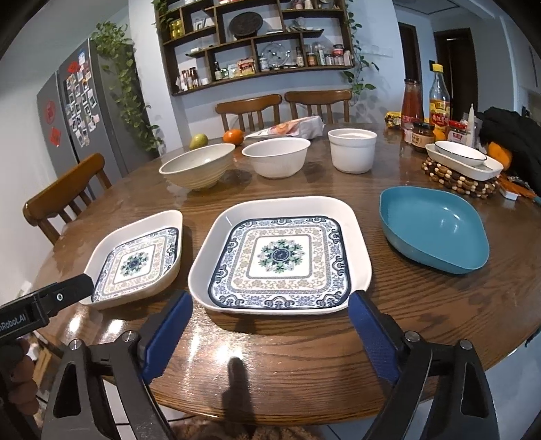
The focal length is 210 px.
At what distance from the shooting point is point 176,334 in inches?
3.36

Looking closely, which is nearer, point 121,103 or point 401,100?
point 121,103

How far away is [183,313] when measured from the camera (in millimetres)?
98

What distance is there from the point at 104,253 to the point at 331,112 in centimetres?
141.3

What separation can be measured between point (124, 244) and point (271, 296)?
0.758 ft

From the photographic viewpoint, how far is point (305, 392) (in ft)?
0.31

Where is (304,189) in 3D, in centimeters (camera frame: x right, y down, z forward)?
(4.8, -4.4, 30.3)

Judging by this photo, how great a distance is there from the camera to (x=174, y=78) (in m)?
1.21

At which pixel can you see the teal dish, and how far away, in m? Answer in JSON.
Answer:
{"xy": [434, 233], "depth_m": 0.182}

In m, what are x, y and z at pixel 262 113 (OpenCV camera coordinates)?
(-0.058, -0.757, 1.394)

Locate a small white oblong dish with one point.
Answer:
[463, 160]

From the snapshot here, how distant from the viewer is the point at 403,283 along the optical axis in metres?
0.15

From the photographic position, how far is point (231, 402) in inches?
3.70

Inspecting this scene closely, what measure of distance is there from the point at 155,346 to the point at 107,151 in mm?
1478

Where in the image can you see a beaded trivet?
(460,181)

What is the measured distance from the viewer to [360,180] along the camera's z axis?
309 millimetres

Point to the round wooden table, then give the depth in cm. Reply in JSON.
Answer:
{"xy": [307, 346], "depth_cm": 12.2}

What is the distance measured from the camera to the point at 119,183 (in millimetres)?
578

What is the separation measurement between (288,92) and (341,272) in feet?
4.40

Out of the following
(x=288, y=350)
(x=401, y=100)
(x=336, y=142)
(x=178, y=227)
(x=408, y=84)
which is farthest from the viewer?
(x=401, y=100)

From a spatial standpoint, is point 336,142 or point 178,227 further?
point 336,142
